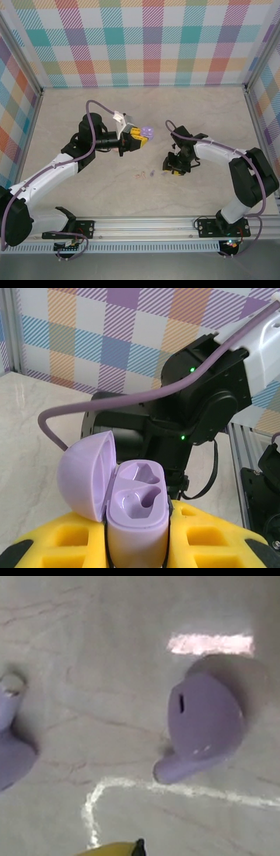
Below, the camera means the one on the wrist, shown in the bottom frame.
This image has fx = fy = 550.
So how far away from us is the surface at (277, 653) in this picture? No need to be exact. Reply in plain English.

About 10cm.

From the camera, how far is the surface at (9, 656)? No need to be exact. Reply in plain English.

Its depth is about 13cm.

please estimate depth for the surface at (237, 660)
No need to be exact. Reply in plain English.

It's roughly 10cm from the lens.

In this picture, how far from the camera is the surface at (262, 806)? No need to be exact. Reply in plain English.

Estimated at 12cm.

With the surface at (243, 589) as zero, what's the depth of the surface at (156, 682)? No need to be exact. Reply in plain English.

Roughly 2cm farther from the camera.

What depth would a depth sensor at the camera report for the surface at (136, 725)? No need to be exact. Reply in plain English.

Its depth is about 13cm.

